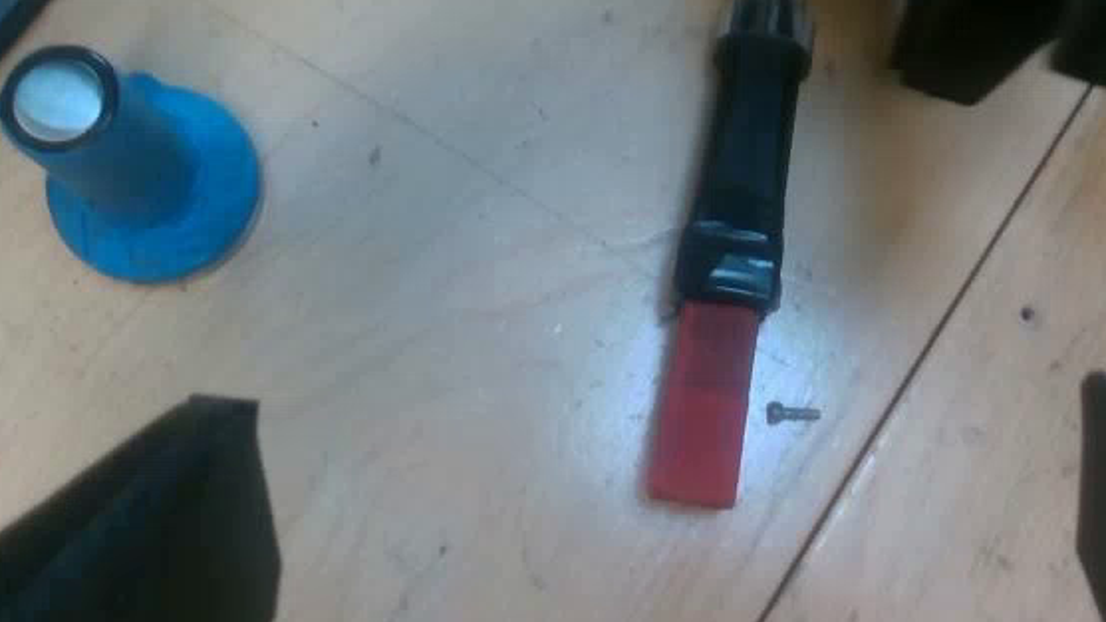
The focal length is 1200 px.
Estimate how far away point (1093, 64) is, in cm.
20.8
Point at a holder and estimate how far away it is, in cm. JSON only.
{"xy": [753, 116], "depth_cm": 30.7}
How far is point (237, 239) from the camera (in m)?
0.306
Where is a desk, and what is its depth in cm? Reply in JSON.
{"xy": [443, 26], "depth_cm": 33.0}
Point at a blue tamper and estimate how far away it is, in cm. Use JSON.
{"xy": [141, 175], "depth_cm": 27.0}
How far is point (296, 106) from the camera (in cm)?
32.2
